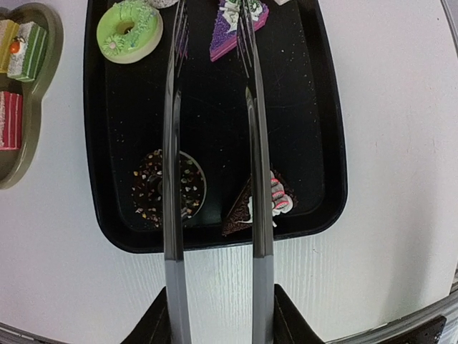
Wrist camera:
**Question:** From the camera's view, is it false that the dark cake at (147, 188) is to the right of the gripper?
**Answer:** yes

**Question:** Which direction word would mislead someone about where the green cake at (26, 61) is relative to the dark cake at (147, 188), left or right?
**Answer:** right

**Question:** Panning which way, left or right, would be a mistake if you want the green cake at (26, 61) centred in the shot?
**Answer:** right

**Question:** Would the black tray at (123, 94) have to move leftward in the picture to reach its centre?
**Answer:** no

